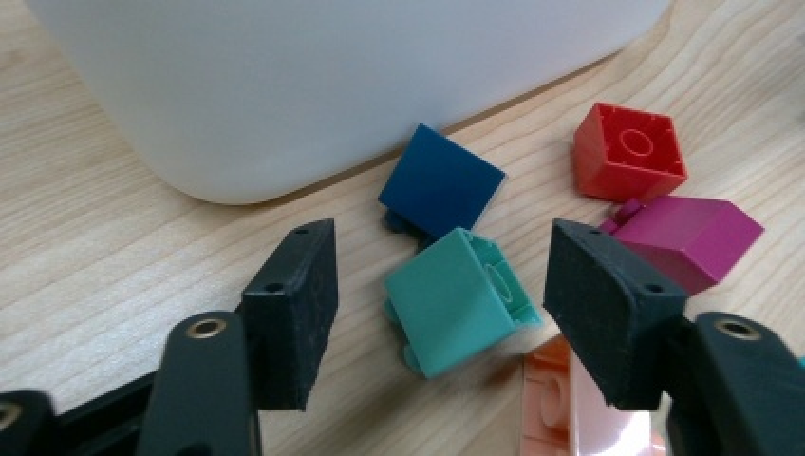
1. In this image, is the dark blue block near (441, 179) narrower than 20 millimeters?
no
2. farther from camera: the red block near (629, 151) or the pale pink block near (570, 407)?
The red block sits farther back.
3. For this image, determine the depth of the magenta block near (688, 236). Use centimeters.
Roughly 12.4 centimeters.
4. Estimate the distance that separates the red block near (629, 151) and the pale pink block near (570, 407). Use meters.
Straight line: 0.101 meters.
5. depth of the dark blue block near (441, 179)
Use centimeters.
Maybe 13.1 centimeters.
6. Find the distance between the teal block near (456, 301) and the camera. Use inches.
About 4.3 inches from the camera.
